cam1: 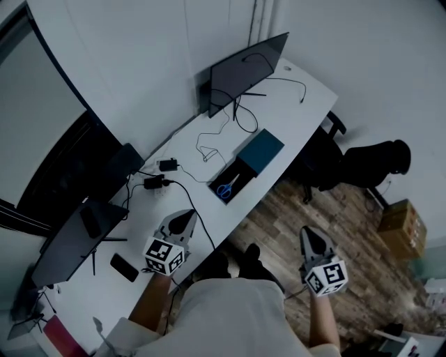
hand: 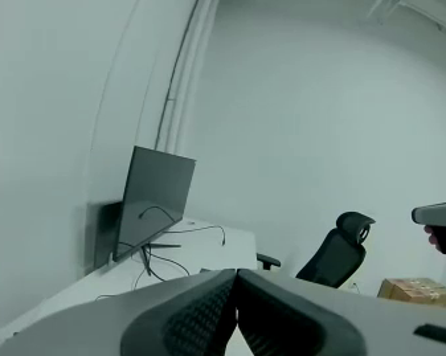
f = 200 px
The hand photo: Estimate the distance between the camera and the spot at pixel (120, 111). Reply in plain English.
It's about 0.79 meters away.

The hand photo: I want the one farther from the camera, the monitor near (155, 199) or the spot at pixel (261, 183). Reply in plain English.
It would be the spot at pixel (261, 183).

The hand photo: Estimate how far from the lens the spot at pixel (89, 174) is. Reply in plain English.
It's about 0.68 meters away.

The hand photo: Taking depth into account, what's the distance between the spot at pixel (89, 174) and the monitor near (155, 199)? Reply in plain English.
About 0.27 meters.

